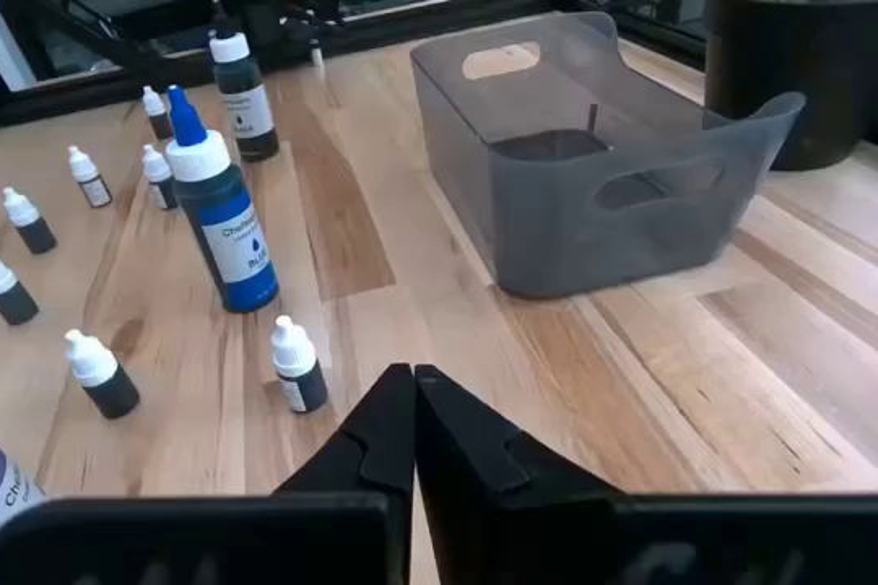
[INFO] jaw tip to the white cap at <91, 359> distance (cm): 17.7
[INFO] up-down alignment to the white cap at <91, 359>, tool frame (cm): 5.1 down
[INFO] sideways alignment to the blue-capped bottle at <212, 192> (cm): 8.3 to the left
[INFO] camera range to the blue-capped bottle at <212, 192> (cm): 24.7
